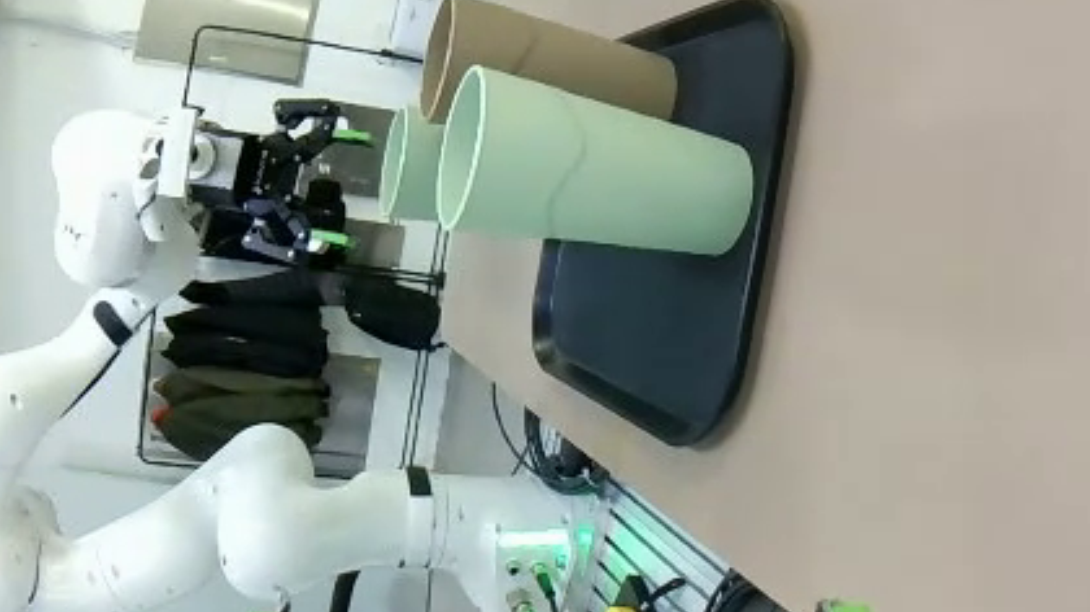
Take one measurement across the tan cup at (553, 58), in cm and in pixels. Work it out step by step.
Real span ≈ 16.2 cm
Edge pixels: (426, 58), (665, 58)
Span in pixels = 665 - 426 = 239 px
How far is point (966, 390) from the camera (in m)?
0.339
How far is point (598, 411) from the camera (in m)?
0.675
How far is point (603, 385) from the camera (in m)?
0.666
